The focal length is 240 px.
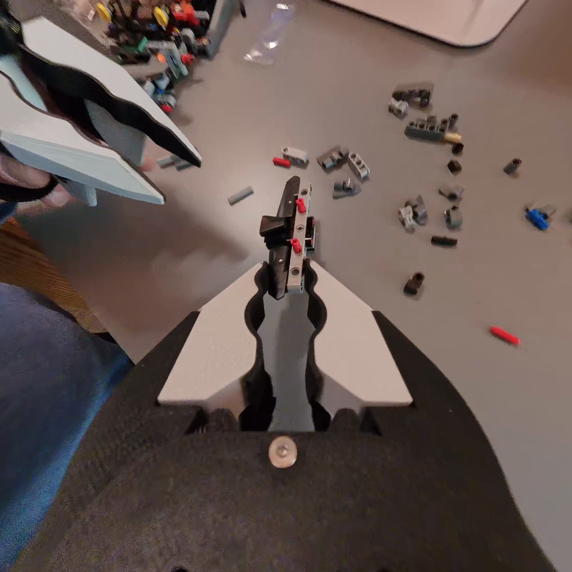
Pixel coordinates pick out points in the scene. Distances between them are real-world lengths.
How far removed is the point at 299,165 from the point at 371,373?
0.637 feet

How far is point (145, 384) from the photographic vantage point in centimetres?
6.6

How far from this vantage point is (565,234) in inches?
6.66

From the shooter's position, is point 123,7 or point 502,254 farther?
point 123,7

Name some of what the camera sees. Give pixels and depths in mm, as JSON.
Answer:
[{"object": "lego assembly", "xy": [293, 228], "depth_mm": 157}]

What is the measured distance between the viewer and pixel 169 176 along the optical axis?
225 millimetres

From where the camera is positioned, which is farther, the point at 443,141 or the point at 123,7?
the point at 123,7

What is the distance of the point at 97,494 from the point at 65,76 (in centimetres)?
19.1

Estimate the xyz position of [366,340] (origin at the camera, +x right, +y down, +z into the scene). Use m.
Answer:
(0.027, 0.018, 0.081)

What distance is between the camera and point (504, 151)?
7.54 inches

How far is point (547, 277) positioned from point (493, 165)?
94 mm

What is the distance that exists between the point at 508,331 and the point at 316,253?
138 mm

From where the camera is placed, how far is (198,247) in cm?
20.2

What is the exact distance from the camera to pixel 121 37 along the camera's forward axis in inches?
9.12

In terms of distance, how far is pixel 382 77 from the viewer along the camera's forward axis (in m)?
0.23

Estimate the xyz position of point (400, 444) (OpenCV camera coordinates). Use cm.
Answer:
(2.6, 3.6, 5.4)

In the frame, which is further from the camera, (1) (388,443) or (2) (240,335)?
(2) (240,335)

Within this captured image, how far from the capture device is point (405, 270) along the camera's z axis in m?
0.18
